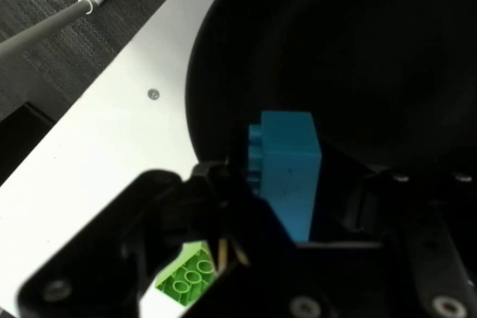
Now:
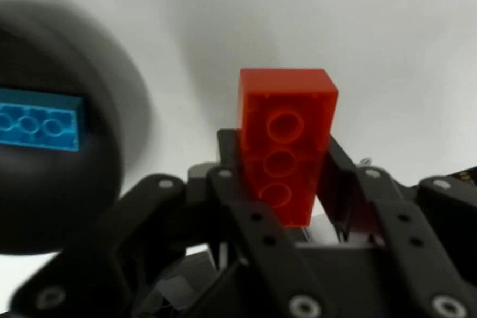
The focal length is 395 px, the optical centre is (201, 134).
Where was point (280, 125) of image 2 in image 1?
moved
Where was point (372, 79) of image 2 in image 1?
out of view
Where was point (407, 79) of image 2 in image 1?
out of view
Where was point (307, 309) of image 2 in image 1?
on the gripper
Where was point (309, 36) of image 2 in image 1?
out of view
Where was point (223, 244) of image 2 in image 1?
on the gripper
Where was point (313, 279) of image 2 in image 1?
on the gripper
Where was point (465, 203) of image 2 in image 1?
on the gripper
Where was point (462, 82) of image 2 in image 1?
out of view
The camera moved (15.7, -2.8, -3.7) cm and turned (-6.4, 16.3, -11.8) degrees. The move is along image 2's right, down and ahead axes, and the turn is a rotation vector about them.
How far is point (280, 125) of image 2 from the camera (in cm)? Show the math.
In image 1: it moved, so can't triangulate
Estimated depth ≈ 14.5 cm
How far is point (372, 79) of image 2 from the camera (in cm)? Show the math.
In image 1: out of view, so can't triangulate
Estimated depth ≈ 25.2 cm
